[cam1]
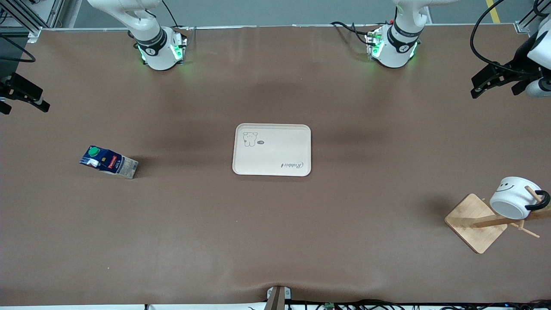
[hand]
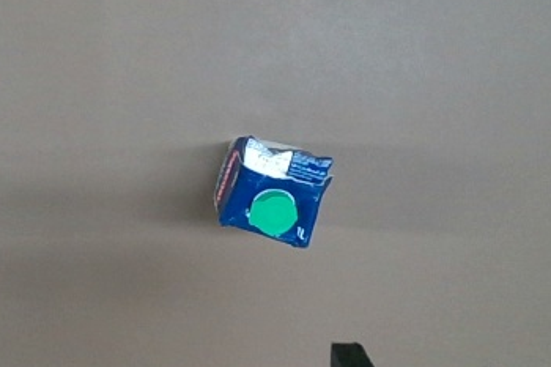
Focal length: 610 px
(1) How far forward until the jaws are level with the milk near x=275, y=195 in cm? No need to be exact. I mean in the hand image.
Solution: 27
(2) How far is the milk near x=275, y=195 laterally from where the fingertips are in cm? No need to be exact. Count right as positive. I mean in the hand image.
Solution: 7
